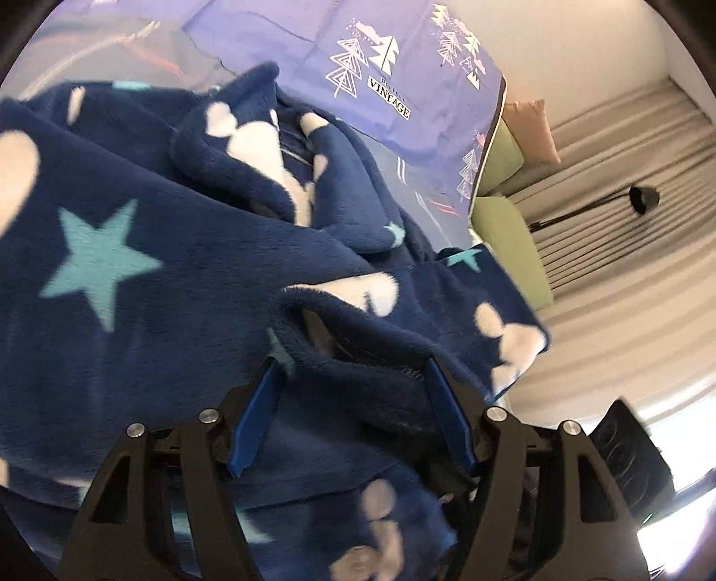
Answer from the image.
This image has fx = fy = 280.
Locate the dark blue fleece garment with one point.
x=134, y=268
